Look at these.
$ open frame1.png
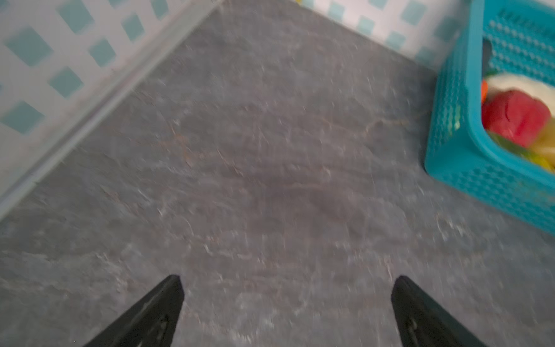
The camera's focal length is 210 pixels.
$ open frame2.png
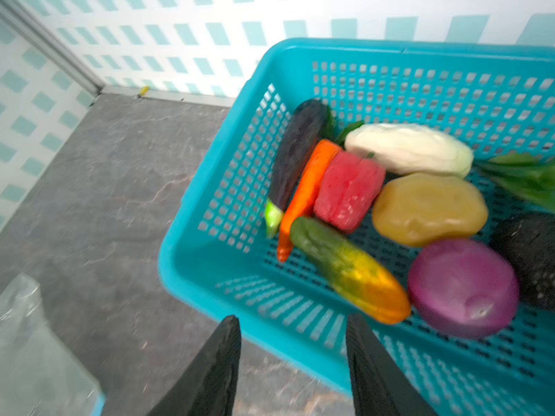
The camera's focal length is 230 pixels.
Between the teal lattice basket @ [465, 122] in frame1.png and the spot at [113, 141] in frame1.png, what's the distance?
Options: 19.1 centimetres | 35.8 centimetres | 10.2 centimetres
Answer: 35.8 centimetres
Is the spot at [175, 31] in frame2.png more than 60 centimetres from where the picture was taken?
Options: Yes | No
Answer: No
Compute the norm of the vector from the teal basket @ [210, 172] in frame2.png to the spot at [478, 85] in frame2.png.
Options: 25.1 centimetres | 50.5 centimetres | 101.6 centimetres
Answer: 25.1 centimetres
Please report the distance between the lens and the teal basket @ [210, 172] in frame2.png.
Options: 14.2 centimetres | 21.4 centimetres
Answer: 21.4 centimetres
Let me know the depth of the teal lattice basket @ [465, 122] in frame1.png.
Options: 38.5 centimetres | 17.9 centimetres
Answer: 17.9 centimetres
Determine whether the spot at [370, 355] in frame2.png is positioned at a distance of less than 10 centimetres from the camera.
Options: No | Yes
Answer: Yes
